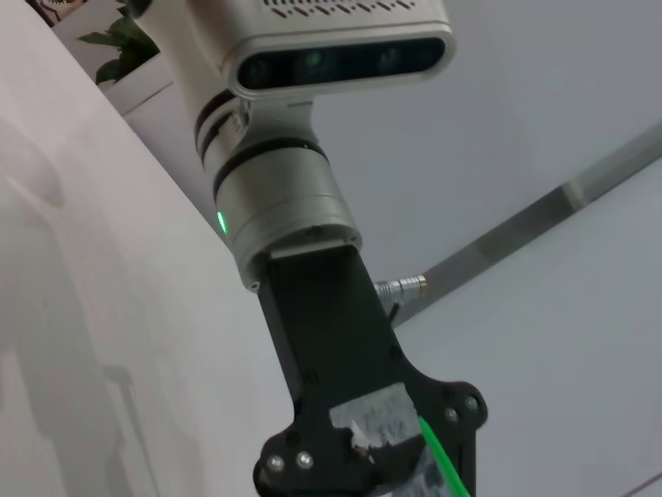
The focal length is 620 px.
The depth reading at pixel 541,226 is 77.1 centimeters.
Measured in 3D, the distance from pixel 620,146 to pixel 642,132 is 3.0 centimeters.
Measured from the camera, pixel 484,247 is 77.3 centimeters away.
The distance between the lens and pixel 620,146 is 74.7 centimeters.
